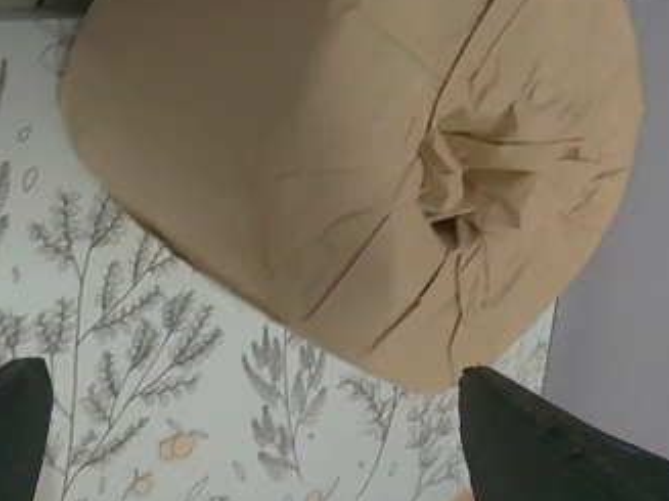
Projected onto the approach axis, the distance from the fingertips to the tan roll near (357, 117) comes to 3.9 cm.
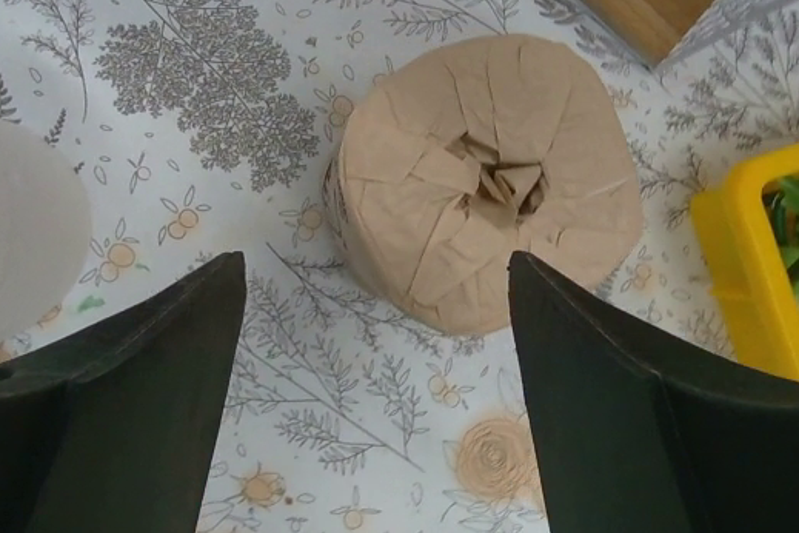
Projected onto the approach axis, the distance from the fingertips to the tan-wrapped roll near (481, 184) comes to 5.7 cm.
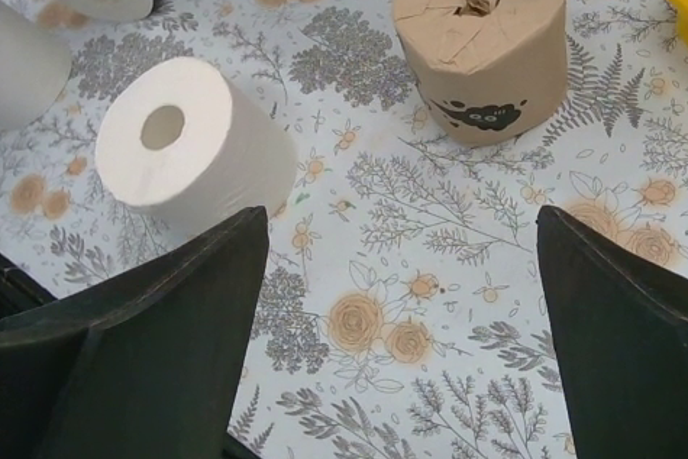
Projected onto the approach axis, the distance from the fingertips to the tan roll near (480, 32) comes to 18.9 cm.
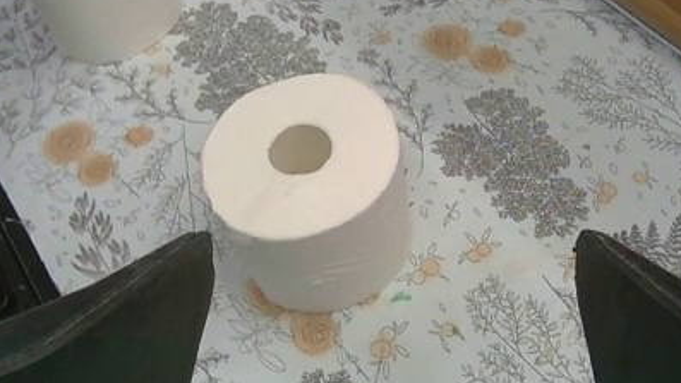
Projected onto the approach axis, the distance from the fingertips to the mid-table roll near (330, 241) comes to 11.0 cm.
